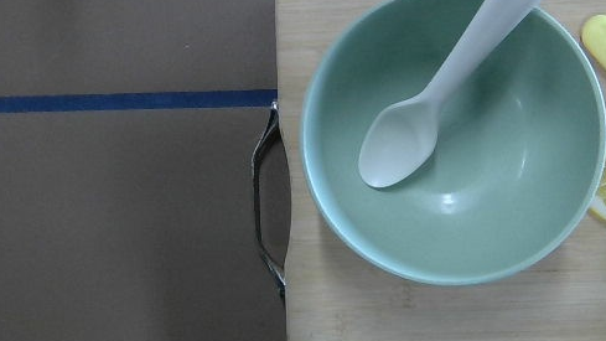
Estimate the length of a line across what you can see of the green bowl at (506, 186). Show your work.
Real size ≈ 13.5 cm
Edge pixels: (312, 78), (593, 193)
Size in pixels = √((593 − 312)² + (193 − 78)²) = 304 px
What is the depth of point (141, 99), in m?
0.353
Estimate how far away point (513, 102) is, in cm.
29.5
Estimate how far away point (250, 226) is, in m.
0.351
